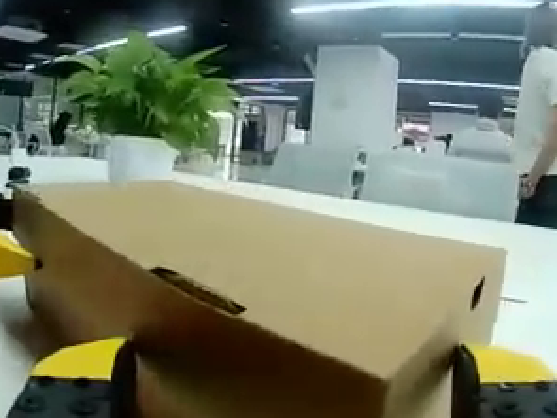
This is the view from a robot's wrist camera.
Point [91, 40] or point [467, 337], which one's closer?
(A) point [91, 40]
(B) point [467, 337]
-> B
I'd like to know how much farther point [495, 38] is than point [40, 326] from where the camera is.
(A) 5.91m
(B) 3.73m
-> B
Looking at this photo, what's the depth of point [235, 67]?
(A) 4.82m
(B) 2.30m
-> A
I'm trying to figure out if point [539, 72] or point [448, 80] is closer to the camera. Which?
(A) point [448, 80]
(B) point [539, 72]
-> B
